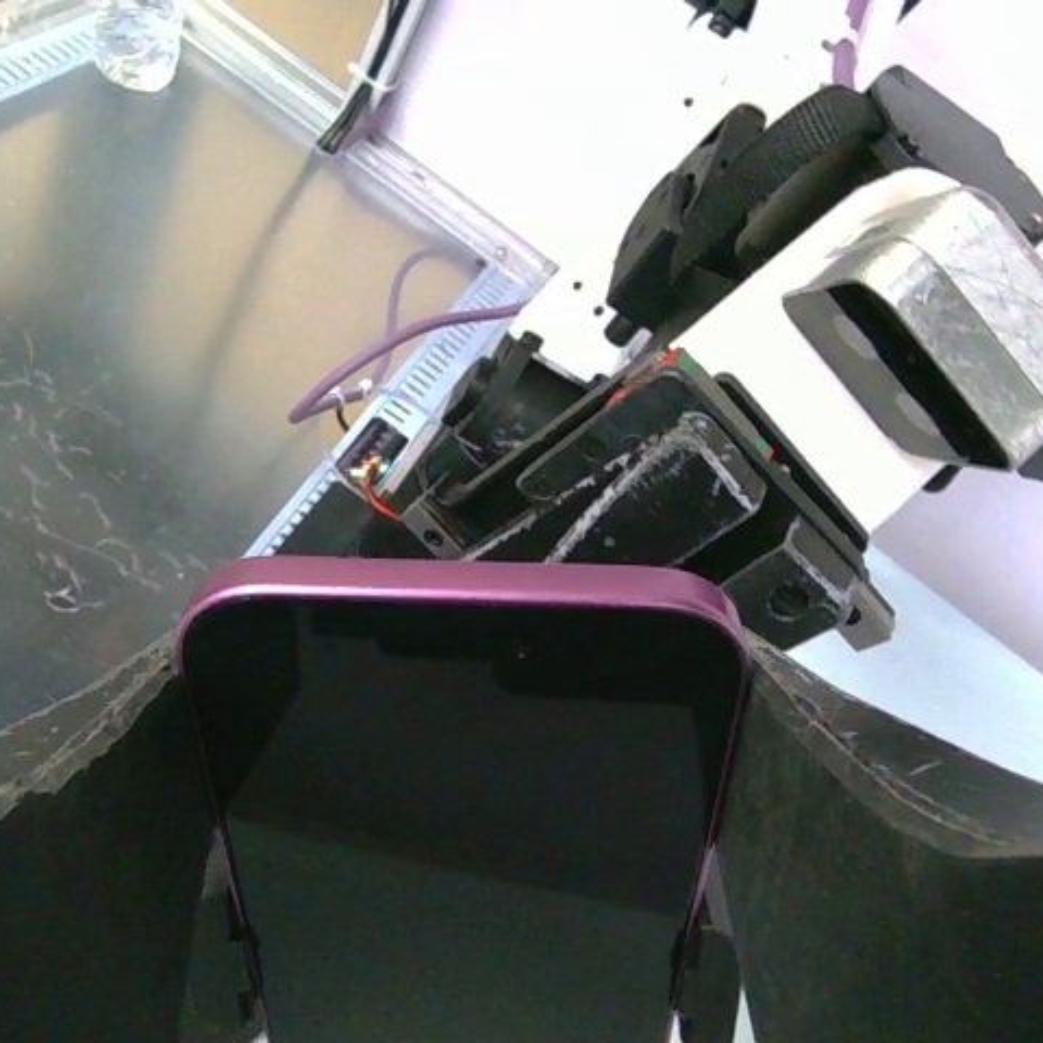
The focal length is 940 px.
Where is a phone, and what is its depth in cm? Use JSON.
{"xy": [468, 715], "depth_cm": 11.9}
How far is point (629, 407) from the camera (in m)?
0.188
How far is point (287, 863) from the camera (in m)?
0.134
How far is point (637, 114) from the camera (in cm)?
74.9
